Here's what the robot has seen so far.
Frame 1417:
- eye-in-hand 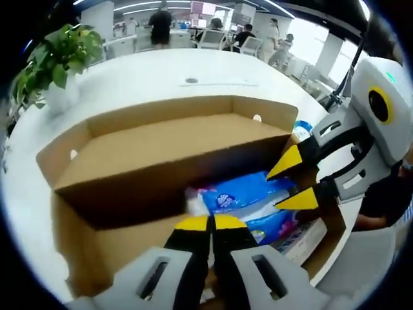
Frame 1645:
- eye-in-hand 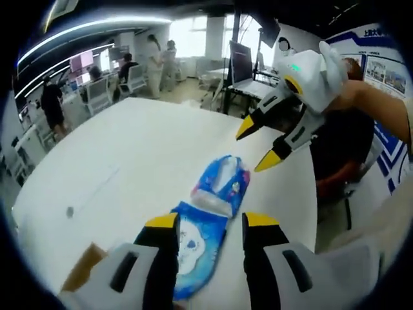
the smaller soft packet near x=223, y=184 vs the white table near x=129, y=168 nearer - the smaller soft packet
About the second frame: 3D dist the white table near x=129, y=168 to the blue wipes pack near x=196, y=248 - 29.4 cm
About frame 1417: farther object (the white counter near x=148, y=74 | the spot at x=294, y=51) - the spot at x=294, y=51
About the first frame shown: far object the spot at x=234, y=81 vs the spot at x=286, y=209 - the spot at x=234, y=81
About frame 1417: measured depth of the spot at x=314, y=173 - 13.0 cm
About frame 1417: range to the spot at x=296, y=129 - 26.0 cm
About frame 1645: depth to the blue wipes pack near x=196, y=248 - 18.5 cm
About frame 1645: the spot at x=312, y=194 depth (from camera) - 30.7 cm
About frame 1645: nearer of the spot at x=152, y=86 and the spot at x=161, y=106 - the spot at x=161, y=106
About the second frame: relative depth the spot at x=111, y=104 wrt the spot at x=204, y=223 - 164.8 cm
